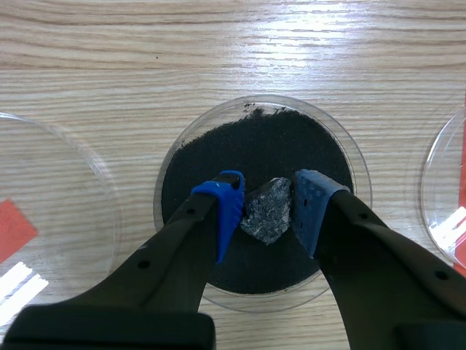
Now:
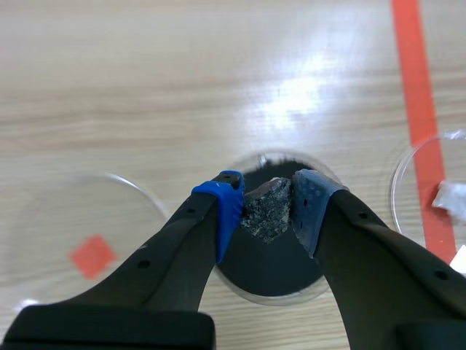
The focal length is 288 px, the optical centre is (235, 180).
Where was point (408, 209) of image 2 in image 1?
[444, 190]
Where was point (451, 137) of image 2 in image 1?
out of view
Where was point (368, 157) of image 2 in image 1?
[402, 113]
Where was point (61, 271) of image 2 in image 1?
out of view
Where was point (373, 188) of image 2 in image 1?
[401, 158]
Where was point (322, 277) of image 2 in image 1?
[318, 271]
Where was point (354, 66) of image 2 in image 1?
out of view
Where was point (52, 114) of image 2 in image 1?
out of view
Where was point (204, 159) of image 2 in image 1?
[166, 101]
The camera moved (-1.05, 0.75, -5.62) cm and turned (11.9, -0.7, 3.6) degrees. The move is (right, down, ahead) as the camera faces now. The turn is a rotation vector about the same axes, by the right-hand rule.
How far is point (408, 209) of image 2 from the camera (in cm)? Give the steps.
Match in image 1: (444, 190)
Lens distortion: small
Corrected for the turn = (444, 190) rotated by (-11.9, 0.7, -3.6) degrees = (457, 238)
Parallax in x = 457 − 408 = 49 px
Pixels from centre = 457 − 235 = 222 px
Depth = (focal length × move right − pixels from centre × move ahead) / parallax = (288 × (-1.05) − 222 × (-5.62)) / 49 = (-302.4 − (-1247.64)) / 49 = 945.24 / 49 = 19.3 cm
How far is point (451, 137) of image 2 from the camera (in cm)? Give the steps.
Match in image 1: out of view, so can't triangulate
Estimated depth ≈ 20.4 cm
